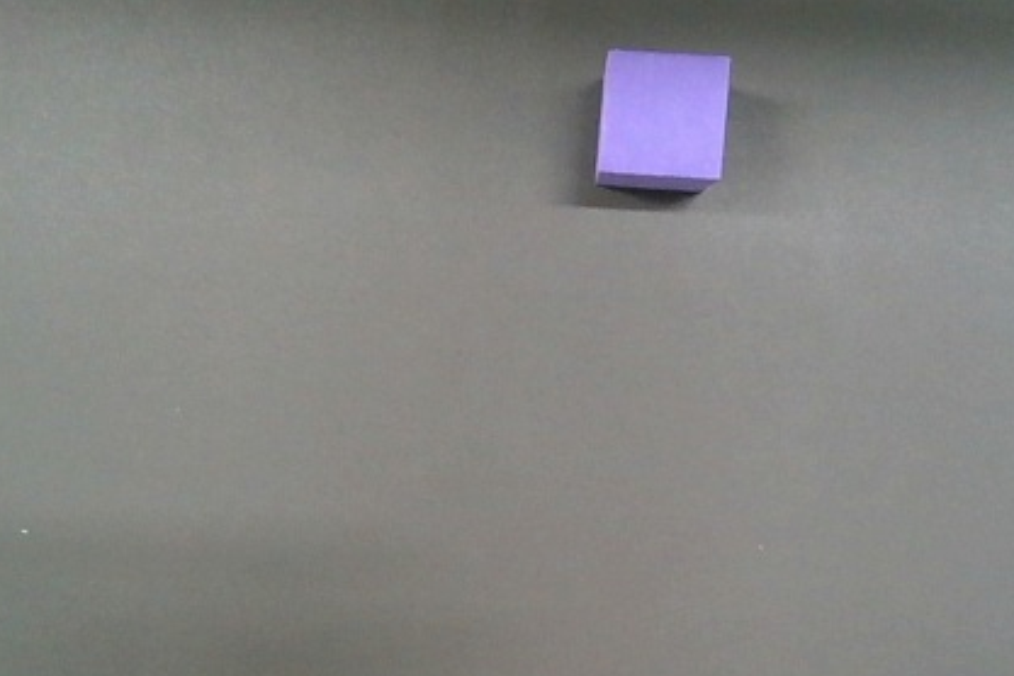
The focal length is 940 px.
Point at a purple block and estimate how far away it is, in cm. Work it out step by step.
Position in the image: (667, 98)
Opposite edges: (657, 188), (668, 54)
Apparent size = √((668 − 657)² + (188 − 54)²) = 134 px
Physical size ≈ 6.5 cm
Distance from the camera = focal length × physical size ÷ apparent size = 940 × 6.5 ÷ 134 = 45.6 cm
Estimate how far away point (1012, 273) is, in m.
0.527
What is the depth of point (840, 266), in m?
0.531
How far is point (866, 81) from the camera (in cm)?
51.8
